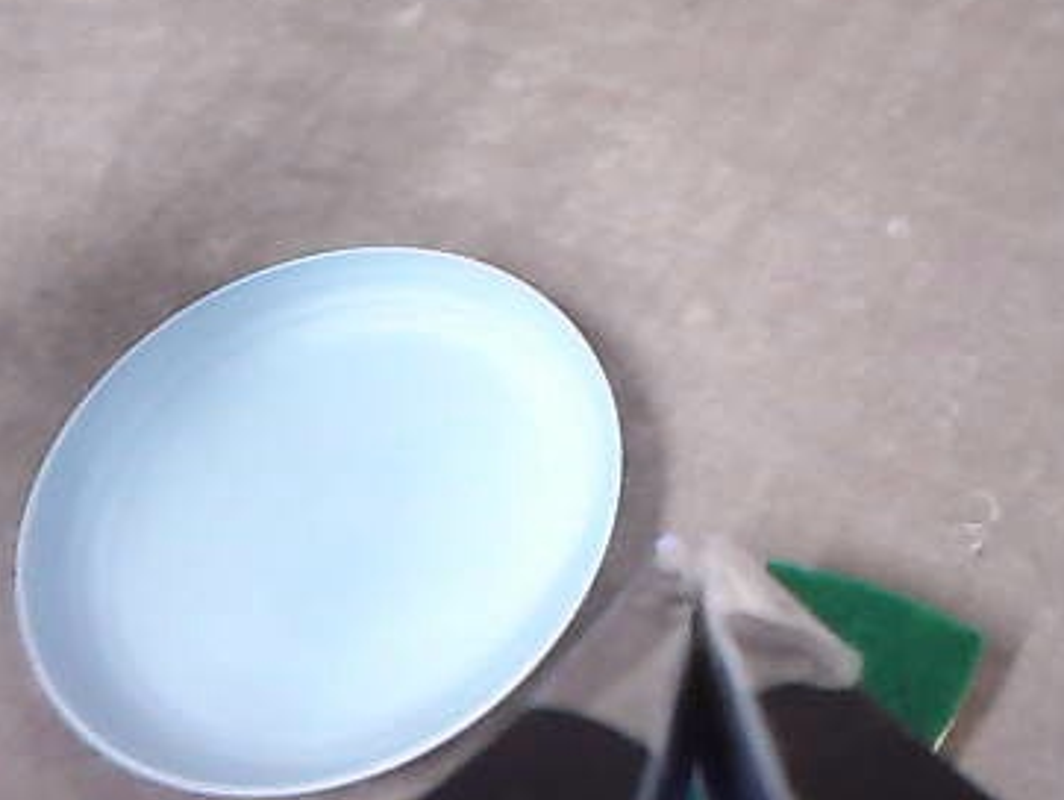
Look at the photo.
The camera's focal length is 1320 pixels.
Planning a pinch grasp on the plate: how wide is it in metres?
0.200 m
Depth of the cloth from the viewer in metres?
0.375 m
